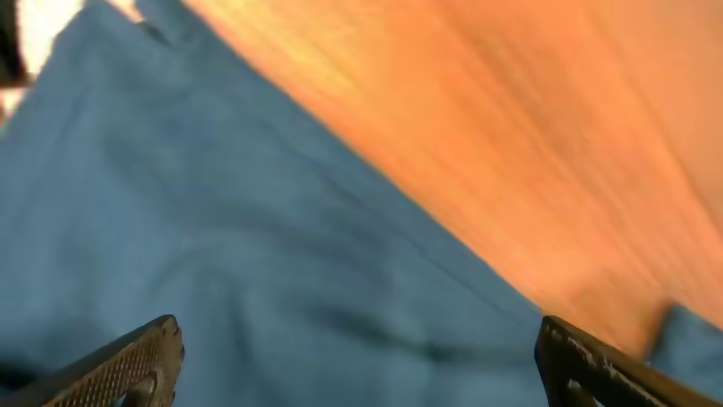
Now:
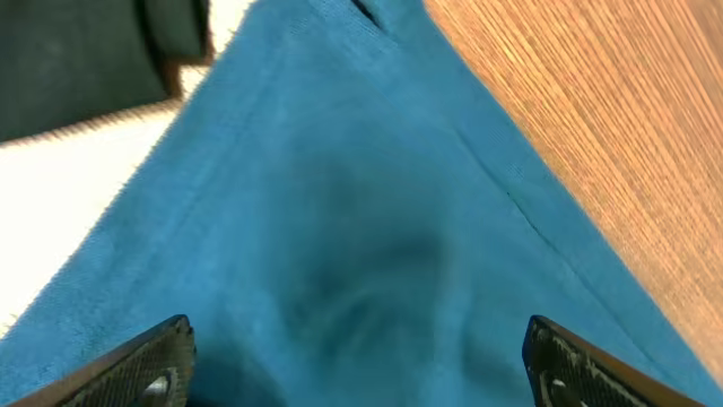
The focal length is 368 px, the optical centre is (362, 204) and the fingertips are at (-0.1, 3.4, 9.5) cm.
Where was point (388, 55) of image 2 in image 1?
[178, 67]
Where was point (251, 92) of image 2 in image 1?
[67, 107]
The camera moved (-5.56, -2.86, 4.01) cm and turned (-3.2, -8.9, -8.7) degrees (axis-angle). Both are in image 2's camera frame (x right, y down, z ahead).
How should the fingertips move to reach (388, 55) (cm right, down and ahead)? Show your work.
In image 1: (178, 67)
Lens distortion: small
Without the rotation = (178, 67) rotated by (3.2, 8.9, 8.7) degrees = (264, 31)
Disparity in x = 264 - 388 = -124 px
Pixels from centre = 264 - 362 = -98 px
Depth = (focal length * move right - pixels from centre * move ahead) / disparity = (368 * (-5.56) - (-98) * 4.01) / (-124) = (-2046.08 - (-392.98)) / (-124) = -1653.1 / (-124) = 13.3 cm
Right of the camera = (x - centre x) * depth / focal length = (388 - 362) * 13.3 / 368 = 0.9 cm
Down from the camera = (y - centre y) * depth / focal length = (55 - 204) * 13.3 / 368 = -5.4 cm
From the fingertips = (right, down, depth) - fingertips = (0.9, -5.4, 13.3) - (-0.1, 3.4, 9.5) = (1.0, -8.8, 3.8) cm
Is that point where the fingertips would close? no
